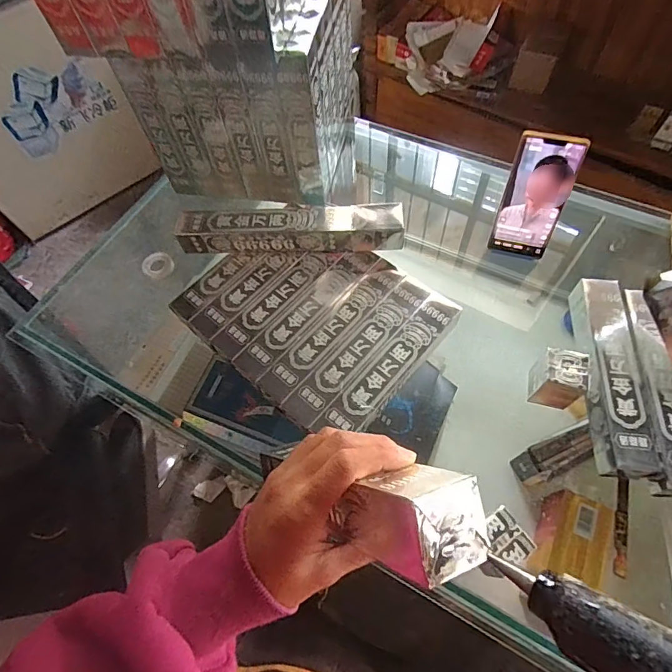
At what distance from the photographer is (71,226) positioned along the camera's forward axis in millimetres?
1626

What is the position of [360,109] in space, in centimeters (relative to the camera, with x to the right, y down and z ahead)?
(9.6, -87.8, 168.1)

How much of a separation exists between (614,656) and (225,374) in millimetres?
574

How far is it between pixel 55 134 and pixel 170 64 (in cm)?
126.3

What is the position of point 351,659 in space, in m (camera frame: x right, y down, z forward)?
(0.017, 0.367, 0.491)

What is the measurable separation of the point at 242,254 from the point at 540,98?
1302 mm

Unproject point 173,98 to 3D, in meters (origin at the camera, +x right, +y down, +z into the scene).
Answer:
(-0.202, -0.296, 0.540)

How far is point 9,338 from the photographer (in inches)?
23.49

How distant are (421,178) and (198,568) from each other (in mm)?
2363

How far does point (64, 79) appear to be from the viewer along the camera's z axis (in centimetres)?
137.8

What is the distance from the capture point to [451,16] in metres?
1.481

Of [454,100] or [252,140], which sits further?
[454,100]

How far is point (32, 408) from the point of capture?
684 mm

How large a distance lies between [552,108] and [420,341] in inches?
51.11

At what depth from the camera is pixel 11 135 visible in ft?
4.489

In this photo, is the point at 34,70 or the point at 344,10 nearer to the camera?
the point at 344,10

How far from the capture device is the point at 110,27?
18.06 inches

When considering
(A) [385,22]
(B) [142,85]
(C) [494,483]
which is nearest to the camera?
(B) [142,85]

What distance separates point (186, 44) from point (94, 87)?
4.148 ft

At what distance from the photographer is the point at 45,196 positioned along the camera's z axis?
1548 mm

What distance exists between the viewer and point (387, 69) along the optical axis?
1.488m

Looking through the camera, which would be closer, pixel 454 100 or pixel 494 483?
pixel 494 483

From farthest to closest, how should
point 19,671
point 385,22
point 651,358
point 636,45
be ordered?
point 385,22
point 636,45
point 651,358
point 19,671
